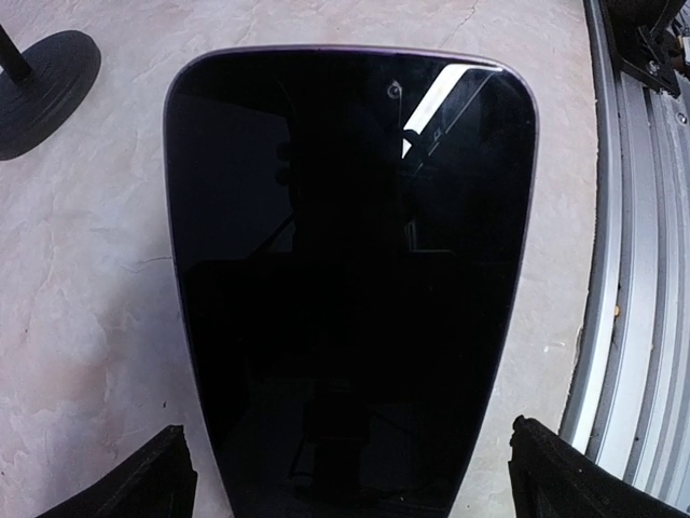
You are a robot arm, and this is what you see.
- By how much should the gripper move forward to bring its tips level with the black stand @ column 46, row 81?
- 148 mm
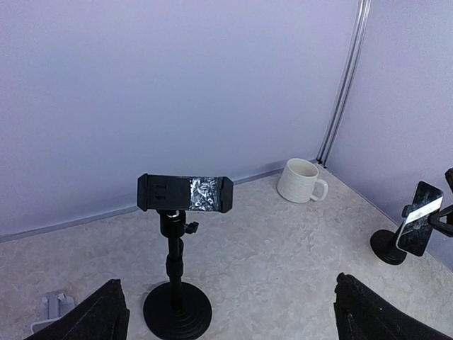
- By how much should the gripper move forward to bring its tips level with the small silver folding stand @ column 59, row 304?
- 115 mm
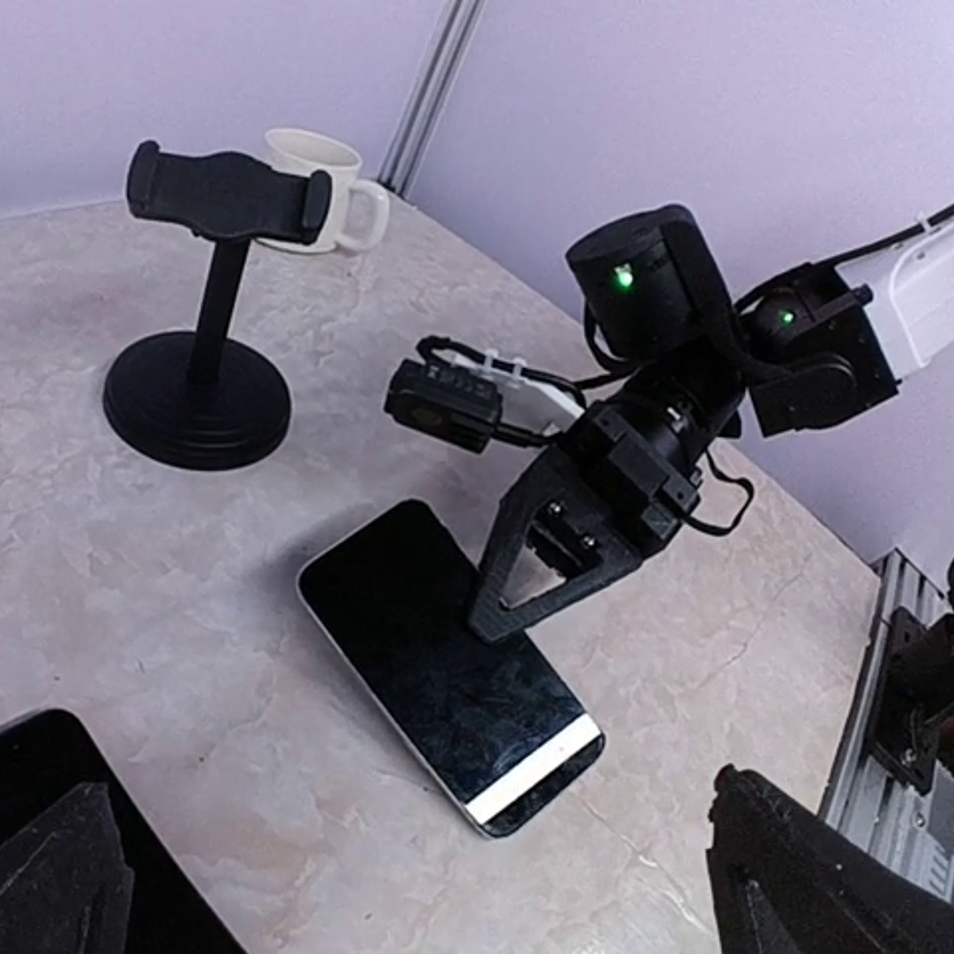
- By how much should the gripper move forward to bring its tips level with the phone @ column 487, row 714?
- 155 mm
